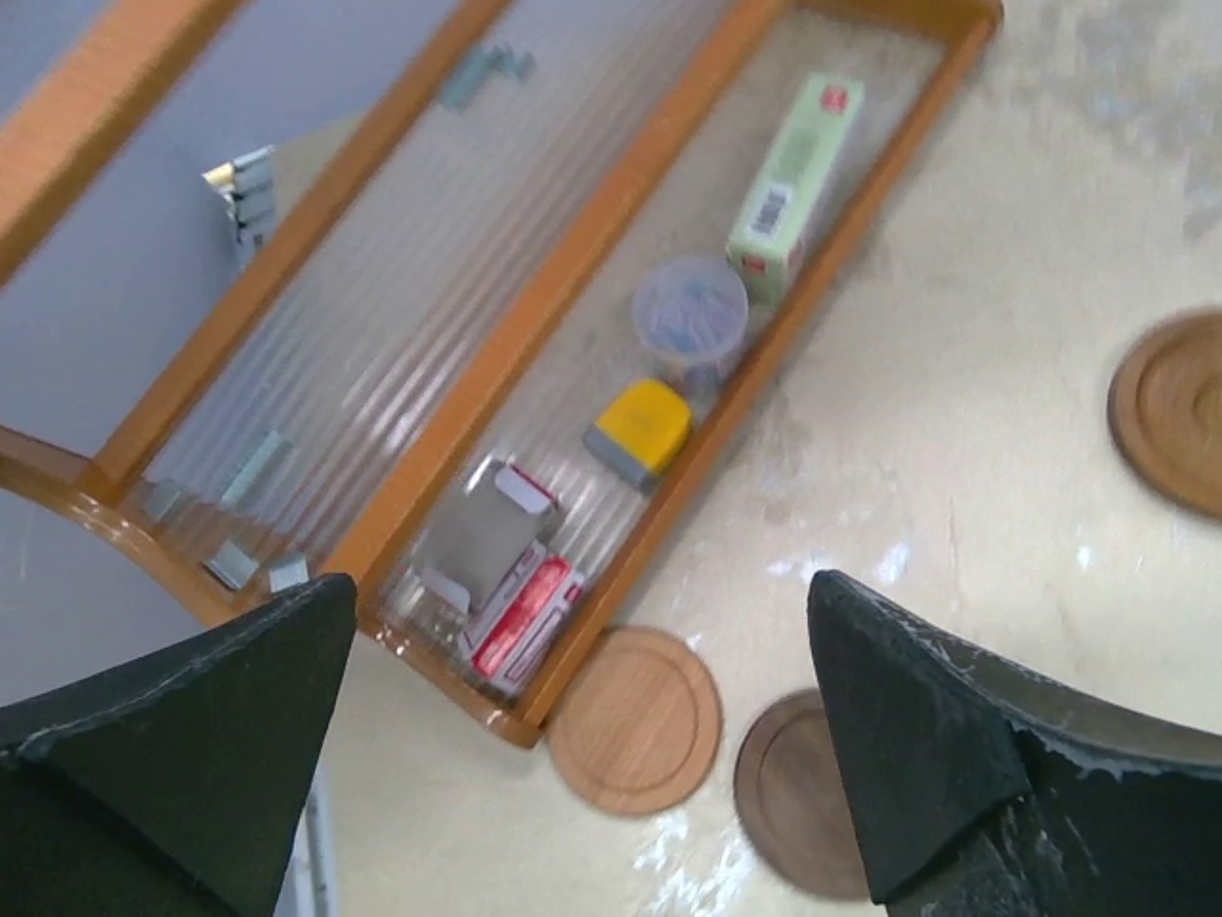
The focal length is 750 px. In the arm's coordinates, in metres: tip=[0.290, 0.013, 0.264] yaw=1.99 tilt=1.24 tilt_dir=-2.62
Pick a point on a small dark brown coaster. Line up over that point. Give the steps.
Small dark brown coaster: at (791, 801)
Going straight down, the gripper lands at: (730, 698)
Gap right in the picture ≈ 0.026 m
Gap up in the picture ≈ -0.048 m
Picture right, in the arm's axes = (cos(yaw), sin(yaw)) = (cos(1.99), sin(1.99)) = (-0.407, 0.913)
Picture up, in the arm's axes = (-sin(yaw), cos(yaw)) = (-0.913, -0.407)
Move = gap right * picture right + gap up * picture up = 0.026 * (-0.407, 0.913) + (-0.048) * (-0.913, -0.407) = (0.033, 0.043) m
Goal = tip + move = (0.290, 0.013) + (0.033, 0.043) = (0.323, 0.056) m
Length of the move = sqrt(0.033^2 + 0.043^2) = 0.054 m
Lined up already (within 0.02 m)? 0.054 >= 0.02, so no
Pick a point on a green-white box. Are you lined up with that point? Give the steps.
Green-white box: at (770, 239)
Going straight down, the gripper lands at: (730, 698)
Gap right in the picture ≈ 0.041 m
Gap up in the picture ≈ 0.218 m
Picture right, in the arm's axes = (cos(yaw), sin(yaw)) = (cos(1.99), sin(1.99)) = (-0.407, 0.913)
Picture up, in the arm's axes = (-sin(yaw), cos(yaw)) = (-0.913, -0.407)
Move = gap right * picture right + gap up * picture up = 0.041 * (-0.407, 0.913) + 0.218 * (-0.913, -0.407) = (-0.216, -0.051) m
Goal = tip + move = (0.290, 0.013) + (-0.216, -0.051) = (0.074, -0.038) m
Length of the move = sqrt((-0.216)^2 + (-0.051)^2) = 0.222 m
Lined up (within 0.02 m)? 0.222 >= 0.02, so no
